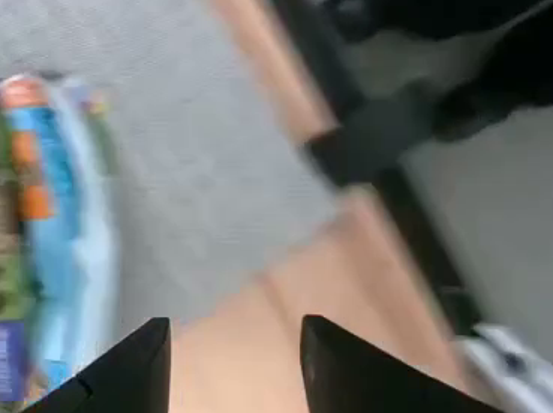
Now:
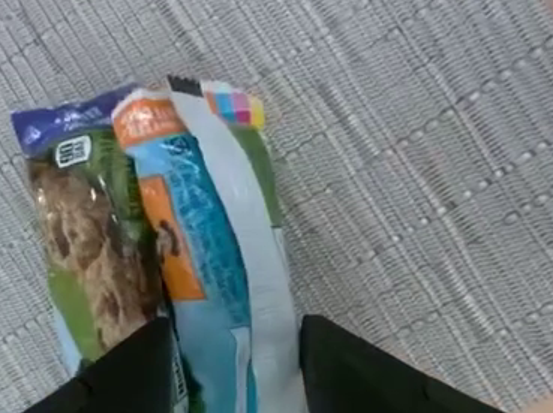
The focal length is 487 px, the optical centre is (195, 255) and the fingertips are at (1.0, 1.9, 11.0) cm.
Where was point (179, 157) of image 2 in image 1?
[44, 122]
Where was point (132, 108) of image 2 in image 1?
[11, 86]
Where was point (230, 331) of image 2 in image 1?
[70, 242]
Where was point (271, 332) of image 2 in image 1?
[99, 244]
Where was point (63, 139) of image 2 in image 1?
out of view
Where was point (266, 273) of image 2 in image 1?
[99, 202]
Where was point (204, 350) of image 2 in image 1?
[49, 255]
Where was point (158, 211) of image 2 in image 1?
[24, 155]
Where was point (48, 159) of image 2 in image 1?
out of view
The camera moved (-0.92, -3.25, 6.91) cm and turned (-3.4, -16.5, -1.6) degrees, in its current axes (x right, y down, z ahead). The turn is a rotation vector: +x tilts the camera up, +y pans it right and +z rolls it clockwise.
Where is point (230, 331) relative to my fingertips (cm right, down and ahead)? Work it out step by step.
Same point in image 1: (70, 242)
Lens distortion: small
Without the rotation = (70, 242) rotated by (3.4, 16.5, 1.6) degrees = (214, 212)
Parallax in y = 212 - 331 = -119 px
Pixels from centre = 212 - 255 = -43 px
Depth = (focal length · move down - pixels from centre · move ahead) / parallax = (487 · (-3.25) - (-43) · 6.91) / (-119) = (-1582.75 - (-297.13)) / (-119) = -1285.62 / (-119) = 10.8 cm
Right of the camera = (x - centre x) · depth / focal length = (230 - 195) · 10.8 / 487 = 0.8 cm
Down from the camera = (y - centre y) · depth / focal length = (331 - 255) · 10.8 / 487 = 1.7 cm
Offset = (right, down, depth) - fingertips = (0.8, 1.7, 10.8) - (1.0, 1.9, 11.0) = (-0.2, -0.2, -0.2) cm
Would the fingertips close on that exact spot? yes
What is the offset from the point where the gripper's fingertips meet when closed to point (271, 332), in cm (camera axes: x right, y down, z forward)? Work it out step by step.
Same point in image 1: (99, 244)
Lens distortion: small
Without the rotation = (99, 244) rotated by (3.4, 16.5, 1.6) degrees = (241, 214)
Parallax in y = 214 - 332 = -118 px
Pixels from centre = 214 - 255 = -41 px
Depth = (focal length · move down - pixels from centre · move ahead) / parallax = (487 · (-3.25) - (-41) · 6.91) / (-118) = (-1582.75 - (-283.31)) / (-118) = -1299.44 / (-118) = 11.0 cm
Right of the camera = (x - centre x) · depth / focal length = (271 - 195) · 11.0 / 487 = 1.7 cm
Down from the camera = (y - centre y) · depth / focal length = (332 - 255) · 11.0 / 487 = 1.7 cm
Offset = (right, down, depth) - fingertips = (1.7, 1.7, 11.0) - (1.0, 1.9, 11.0) = (0.7, -0.2, 0.0) cm
Would the fingertips close on that exact spot? yes
